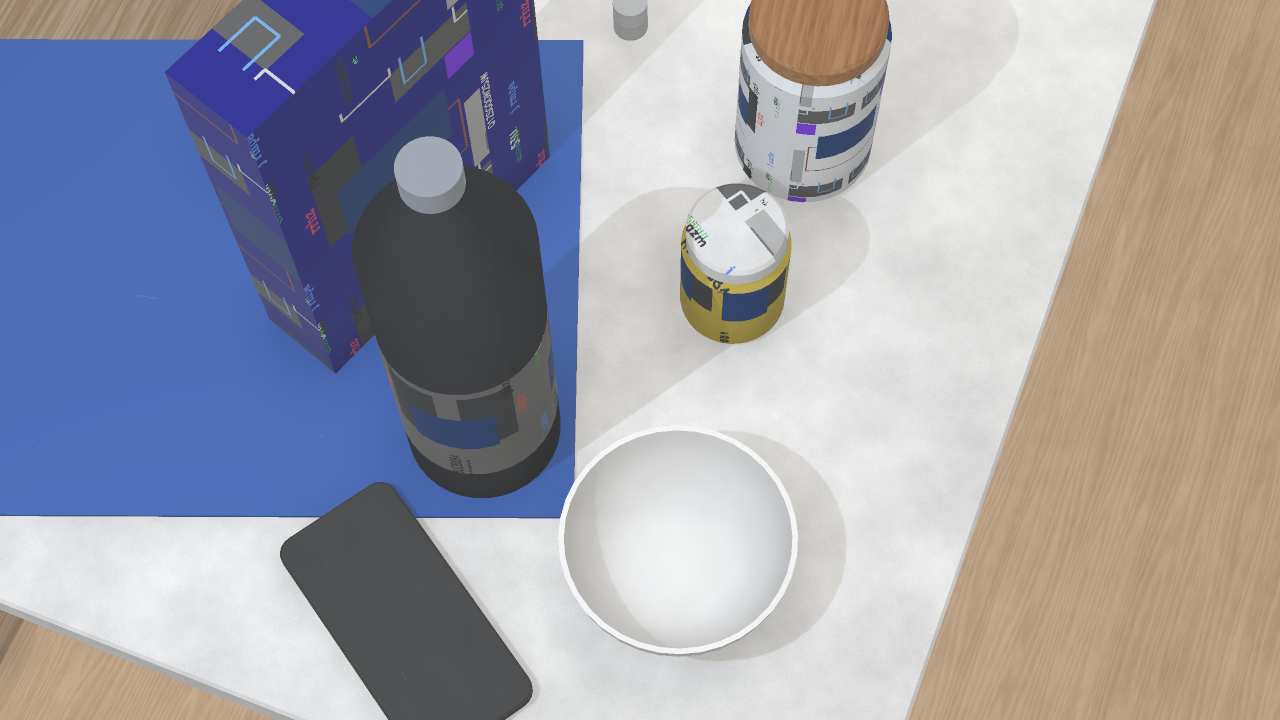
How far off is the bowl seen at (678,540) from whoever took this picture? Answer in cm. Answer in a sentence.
The camera sees the bowl seen at (678,540) at a depth of 115.3 centimetres.
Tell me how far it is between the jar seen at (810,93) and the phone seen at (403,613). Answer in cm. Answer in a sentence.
Taking depth into account, the jar seen at (810,93) and the phone seen at (403,613) are 36.1 centimetres apart.
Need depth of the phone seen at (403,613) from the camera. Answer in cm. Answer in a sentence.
The phone seen at (403,613) appears at a camera distance of 113.1 centimetres.
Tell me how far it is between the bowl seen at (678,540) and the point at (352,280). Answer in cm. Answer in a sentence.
The point at (352,280) lies at a distance from the bowl seen at (678,540) of about 23.1 centimetres.
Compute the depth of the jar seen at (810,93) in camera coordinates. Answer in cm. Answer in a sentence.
From the viewpoint of this photo, the jar seen at (810,93) is 112.1 centimetres away.
